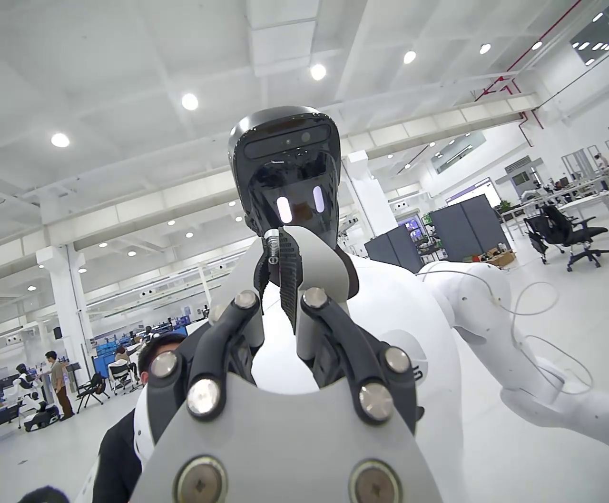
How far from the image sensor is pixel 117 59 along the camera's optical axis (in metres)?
2.475

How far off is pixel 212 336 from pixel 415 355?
24.9 cm

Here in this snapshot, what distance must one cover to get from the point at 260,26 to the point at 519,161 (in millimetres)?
5683

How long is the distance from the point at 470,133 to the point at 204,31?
6.011 metres

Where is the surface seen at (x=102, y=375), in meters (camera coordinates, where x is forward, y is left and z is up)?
(4.541, 3.873, -2.696)

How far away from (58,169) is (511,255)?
273.41 inches

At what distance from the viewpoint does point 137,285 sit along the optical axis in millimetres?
5939

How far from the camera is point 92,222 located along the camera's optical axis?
14.226ft

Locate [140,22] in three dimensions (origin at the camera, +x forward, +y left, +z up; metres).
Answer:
(2.216, 1.571, 2.322)

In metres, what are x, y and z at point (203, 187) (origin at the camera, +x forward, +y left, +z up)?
(4.608, 1.772, 1.127)

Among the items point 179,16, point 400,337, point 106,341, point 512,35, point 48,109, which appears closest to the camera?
point 400,337

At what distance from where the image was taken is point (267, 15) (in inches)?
99.48

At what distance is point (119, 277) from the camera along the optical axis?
5.833 metres

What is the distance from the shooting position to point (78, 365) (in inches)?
168.31

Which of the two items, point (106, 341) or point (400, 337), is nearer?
point (400, 337)

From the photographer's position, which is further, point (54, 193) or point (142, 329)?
point (142, 329)

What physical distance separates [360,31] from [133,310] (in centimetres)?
748.9

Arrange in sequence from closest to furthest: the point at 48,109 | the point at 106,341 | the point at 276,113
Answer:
the point at 276,113
the point at 48,109
the point at 106,341

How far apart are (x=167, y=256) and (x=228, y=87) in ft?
15.022

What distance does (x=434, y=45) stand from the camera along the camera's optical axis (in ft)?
11.316

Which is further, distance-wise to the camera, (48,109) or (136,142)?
(136,142)

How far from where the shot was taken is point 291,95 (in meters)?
3.686

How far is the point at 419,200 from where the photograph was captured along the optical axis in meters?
5.811
